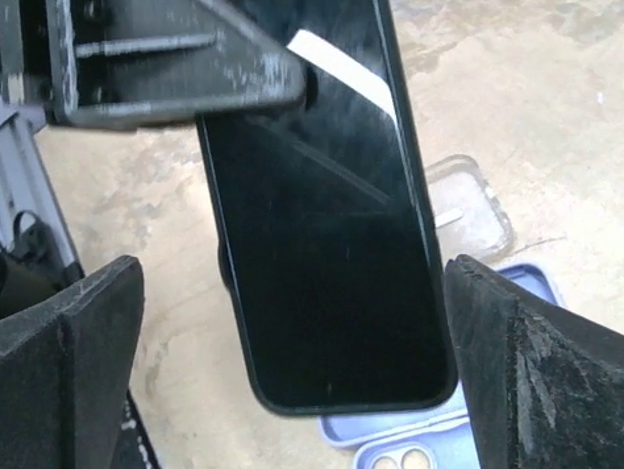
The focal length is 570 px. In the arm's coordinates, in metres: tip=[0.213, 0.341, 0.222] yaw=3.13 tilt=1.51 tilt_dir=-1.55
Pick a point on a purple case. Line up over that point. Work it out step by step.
Purple case: at (345, 430)
Where the gripper would land: (360, 335)
Offset right in the picture: about -0.064 m
Offset up in the picture: about 0.010 m, after correcting for the viewing angle (in raw pixels, the point is below the landing spot)
Picture right, in the arm's axes = (cos(yaw), sin(yaw)) = (cos(3.13), sin(3.13)) = (-1.000, 0.012)
Picture up, in the arm's axes = (-sin(yaw), cos(yaw)) = (-0.012, -1.000)
Move = offset right * picture right + offset up * picture up = -0.064 * (-1.000, 0.012) + 0.010 * (-0.012, -1.000) = (0.064, -0.011) m
New position = tip + move = (0.213, 0.341) + (0.064, -0.011) = (0.277, 0.330) m
Distance to move = sqrt(0.064^2 + (-0.011)^2) = 0.065 m
Lined up before moving (within 0.02 m)? 0.065 >= 0.02, so no
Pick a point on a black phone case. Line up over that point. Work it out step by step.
Black phone case: at (403, 113)
Where the gripper would land: (360, 335)
Offset right in the picture: about 0.031 m
Offset up in the picture: about 0.053 m
Picture right, in the arm's axes = (cos(yaw), sin(yaw)) = (cos(3.13), sin(3.13)) = (-1.000, 0.012)
Picture up, in the arm's axes = (-sin(yaw), cos(yaw)) = (-0.012, -1.000)
Move = offset right * picture right + offset up * picture up = 0.031 * (-1.000, 0.012) + 0.053 * (-0.012, -1.000) = (-0.032, -0.053) m
New position = tip + move = (0.213, 0.341) + (-0.032, -0.053) = (0.181, 0.288) m
Distance to move = sqrt((-0.032)^2 + (-0.053)^2) = 0.062 m
Lined up before moving (within 0.02 m)? 0.062 >= 0.02, so no
